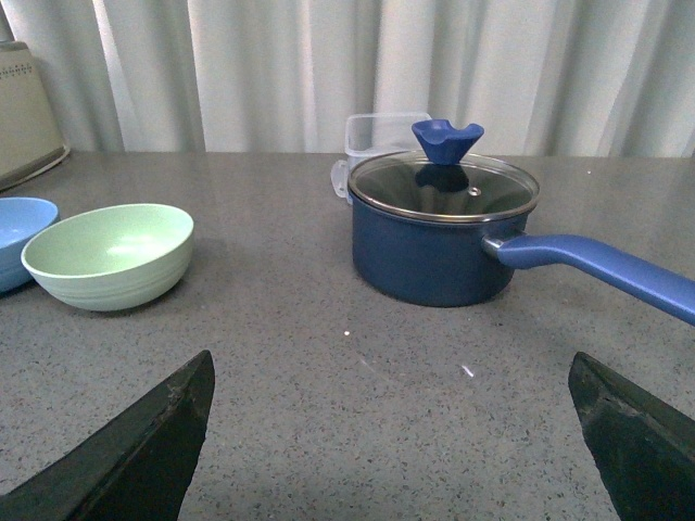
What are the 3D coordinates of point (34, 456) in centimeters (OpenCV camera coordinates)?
(-18.6, 11.3, 25.4)

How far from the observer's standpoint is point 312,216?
547mm

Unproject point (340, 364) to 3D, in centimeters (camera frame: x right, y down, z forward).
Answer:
(-0.6, 7.3, 32.0)

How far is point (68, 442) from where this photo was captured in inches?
10.32

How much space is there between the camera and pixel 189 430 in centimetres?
8.6

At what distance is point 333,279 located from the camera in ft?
1.379

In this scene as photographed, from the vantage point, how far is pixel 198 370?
0.090 m

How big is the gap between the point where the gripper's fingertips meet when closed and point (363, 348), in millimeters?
237

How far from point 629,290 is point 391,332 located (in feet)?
0.554

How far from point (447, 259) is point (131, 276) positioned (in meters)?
0.248

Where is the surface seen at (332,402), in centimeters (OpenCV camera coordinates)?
(-1.0, 9.1, 28.8)

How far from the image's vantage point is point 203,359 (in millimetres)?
95

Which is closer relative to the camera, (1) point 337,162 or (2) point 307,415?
(2) point 307,415

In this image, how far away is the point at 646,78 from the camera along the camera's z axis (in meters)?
0.737

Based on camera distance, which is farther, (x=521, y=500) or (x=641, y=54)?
(x=641, y=54)

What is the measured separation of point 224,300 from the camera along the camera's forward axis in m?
0.389

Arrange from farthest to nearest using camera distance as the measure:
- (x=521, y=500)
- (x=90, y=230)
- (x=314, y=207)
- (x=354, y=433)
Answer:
(x=314, y=207) → (x=90, y=230) → (x=354, y=433) → (x=521, y=500)

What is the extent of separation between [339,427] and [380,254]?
15.6 centimetres

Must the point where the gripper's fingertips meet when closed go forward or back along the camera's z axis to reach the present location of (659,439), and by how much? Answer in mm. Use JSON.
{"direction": "back", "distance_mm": 26}

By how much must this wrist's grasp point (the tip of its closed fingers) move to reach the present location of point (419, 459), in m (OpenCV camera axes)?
(0.034, 0.091, 0.151)

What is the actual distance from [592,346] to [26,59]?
859mm

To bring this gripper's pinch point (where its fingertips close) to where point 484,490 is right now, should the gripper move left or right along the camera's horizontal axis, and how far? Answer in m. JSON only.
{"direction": "right", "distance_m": 0.067}

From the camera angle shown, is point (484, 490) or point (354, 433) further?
point (354, 433)

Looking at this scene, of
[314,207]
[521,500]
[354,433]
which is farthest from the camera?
[314,207]

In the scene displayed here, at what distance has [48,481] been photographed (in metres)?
0.062

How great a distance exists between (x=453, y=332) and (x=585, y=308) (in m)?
0.128

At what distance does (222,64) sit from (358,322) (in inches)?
21.98
